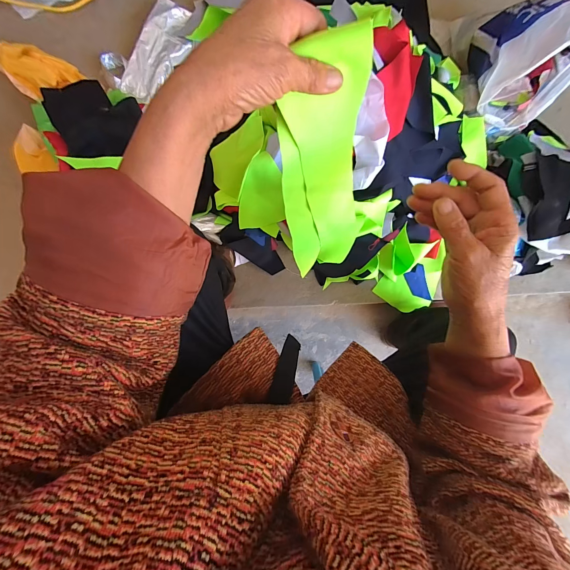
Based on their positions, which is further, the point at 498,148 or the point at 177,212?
the point at 498,148

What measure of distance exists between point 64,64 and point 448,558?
980mm

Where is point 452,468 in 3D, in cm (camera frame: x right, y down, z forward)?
(17.0, 18.6, 29.5)

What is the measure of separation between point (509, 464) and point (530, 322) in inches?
28.70

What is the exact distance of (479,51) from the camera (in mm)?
653

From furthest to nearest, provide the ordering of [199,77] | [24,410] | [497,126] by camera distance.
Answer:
[497,126] > [199,77] > [24,410]

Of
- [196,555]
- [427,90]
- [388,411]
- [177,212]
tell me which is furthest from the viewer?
[427,90]

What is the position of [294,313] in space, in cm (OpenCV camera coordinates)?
(2.7, 7.9, 78.9)

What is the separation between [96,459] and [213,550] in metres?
0.072

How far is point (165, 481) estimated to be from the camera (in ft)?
0.482

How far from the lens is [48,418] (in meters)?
0.153

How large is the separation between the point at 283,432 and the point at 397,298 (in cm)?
62.5

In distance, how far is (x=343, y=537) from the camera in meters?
0.142

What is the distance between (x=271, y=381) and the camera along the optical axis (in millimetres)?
348

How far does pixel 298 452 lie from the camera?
20.4cm

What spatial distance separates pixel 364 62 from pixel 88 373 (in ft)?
0.954

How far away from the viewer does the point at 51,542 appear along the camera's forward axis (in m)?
0.110

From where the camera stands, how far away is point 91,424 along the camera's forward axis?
166 mm

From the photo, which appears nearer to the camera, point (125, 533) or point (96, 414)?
point (125, 533)

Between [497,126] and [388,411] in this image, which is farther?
[497,126]

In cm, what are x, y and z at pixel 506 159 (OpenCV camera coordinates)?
(50.5, -28.7, 66.1)

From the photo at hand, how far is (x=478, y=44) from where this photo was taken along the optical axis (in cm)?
65.1

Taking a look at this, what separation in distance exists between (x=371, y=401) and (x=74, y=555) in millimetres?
348
